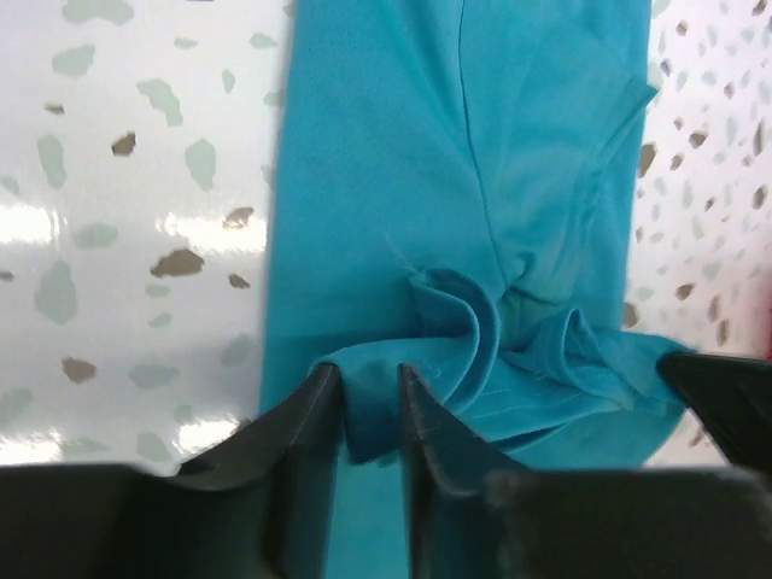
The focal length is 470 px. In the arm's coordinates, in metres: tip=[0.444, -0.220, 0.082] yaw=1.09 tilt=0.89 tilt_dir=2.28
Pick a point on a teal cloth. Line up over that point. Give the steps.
Teal cloth: pixel (462, 133)
Going straight down, the gripper lands at: (358, 366)
Gap right in the image ≈ 0.067 m
Gap up in the image ≈ 0.097 m
Image right, in the arm's axes = (cos(yaw), sin(yaw)) = (cos(1.09), sin(1.09)) = (0.462, 0.887)
Image up, in the arm's axes = (-sin(yaw), cos(yaw)) = (-0.887, 0.462)
Move = gap right * image right + gap up * image up = 0.067 * (0.462, 0.887) + 0.097 * (-0.887, 0.462) = (-0.055, 0.104) m
Goal = tip + move = (0.444, -0.220) + (-0.055, 0.104) = (0.389, -0.116) m
Distance to move = sqrt((-0.055)^2 + 0.104^2) = 0.118 m
Lined up already (within 0.02 m)? 0.118 >= 0.02, so no
